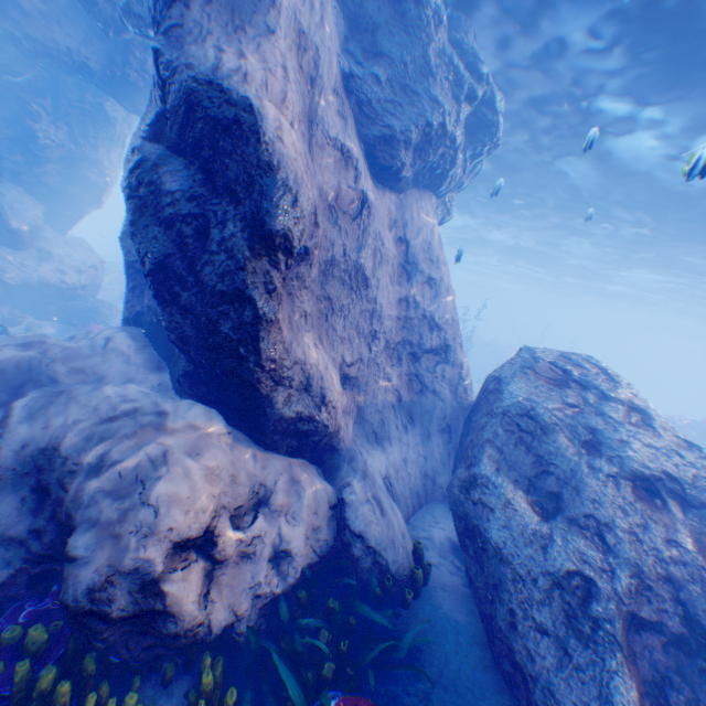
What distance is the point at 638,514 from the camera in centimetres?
576

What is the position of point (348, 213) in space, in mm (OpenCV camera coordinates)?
(-97, -2721, 6883)

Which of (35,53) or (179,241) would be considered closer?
(179,241)

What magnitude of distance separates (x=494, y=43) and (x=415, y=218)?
200 inches

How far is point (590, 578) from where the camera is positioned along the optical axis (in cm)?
492

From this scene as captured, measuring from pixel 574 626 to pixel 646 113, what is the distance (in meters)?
13.2

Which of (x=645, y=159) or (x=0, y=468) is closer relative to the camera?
(x=0, y=468)

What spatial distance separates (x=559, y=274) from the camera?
3609cm

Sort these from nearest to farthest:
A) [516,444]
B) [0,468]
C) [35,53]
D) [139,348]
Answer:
[0,468] < [516,444] < [139,348] < [35,53]

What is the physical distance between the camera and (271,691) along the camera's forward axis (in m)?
4.14

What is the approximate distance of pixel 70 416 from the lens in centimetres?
432

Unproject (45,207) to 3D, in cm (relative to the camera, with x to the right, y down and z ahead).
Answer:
(-1515, -715, 1741)

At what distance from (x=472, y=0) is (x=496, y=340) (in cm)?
3508

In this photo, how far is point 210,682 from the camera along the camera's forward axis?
12.3ft

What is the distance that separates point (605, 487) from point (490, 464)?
1.93 metres

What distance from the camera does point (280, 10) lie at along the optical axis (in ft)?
17.5

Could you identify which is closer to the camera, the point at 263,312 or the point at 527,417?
the point at 263,312

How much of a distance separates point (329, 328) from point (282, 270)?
249 cm

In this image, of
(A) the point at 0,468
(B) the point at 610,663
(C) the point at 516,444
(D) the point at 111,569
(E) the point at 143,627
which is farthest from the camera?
(C) the point at 516,444

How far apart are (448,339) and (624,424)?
4.15m

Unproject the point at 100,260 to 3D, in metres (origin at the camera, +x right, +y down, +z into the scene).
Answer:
(-12.38, -4.53, 17.34)

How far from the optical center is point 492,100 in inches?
379

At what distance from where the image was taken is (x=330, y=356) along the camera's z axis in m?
6.57
